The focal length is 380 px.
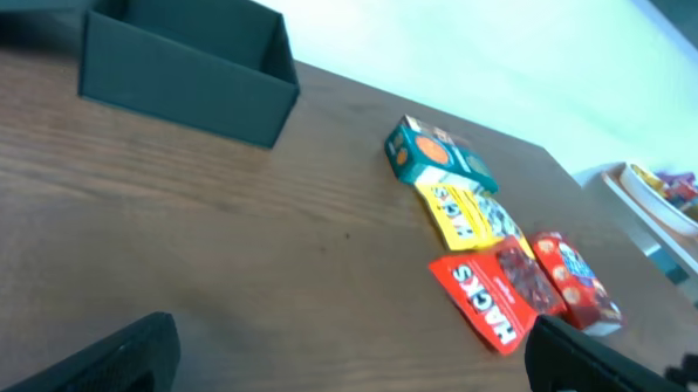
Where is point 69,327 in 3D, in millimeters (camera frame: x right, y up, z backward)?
(-158, -74, -212)

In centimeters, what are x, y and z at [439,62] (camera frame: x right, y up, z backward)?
(17.8, 26.1, -74.5)

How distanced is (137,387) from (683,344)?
804 millimetres

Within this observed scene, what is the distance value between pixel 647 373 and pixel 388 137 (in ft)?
1.660

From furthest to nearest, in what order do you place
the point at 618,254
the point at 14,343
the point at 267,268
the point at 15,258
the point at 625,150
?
the point at 625,150 > the point at 618,254 > the point at 267,268 > the point at 15,258 > the point at 14,343

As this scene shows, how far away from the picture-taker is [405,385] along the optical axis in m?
0.297

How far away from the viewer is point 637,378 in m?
0.063

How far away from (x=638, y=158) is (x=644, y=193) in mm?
152

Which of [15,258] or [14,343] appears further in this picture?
[15,258]

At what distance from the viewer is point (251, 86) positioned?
35.9cm

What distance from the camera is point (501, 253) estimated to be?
1.450 feet

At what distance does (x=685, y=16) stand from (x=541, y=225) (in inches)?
24.86

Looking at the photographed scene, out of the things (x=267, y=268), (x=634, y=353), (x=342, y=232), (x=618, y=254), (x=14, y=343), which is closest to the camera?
(x=14, y=343)

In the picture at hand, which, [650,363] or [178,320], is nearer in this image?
[178,320]

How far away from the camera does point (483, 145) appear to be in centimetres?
79.6

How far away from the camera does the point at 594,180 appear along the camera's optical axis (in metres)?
1.242

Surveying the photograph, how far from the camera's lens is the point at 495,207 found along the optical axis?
0.538 meters

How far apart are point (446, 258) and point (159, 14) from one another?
456mm

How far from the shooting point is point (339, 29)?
25.10 inches

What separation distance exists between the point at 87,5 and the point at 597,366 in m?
0.385

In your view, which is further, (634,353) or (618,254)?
(618,254)

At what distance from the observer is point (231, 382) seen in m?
0.234

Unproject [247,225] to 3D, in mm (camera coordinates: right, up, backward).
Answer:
(-88, -25, -329)
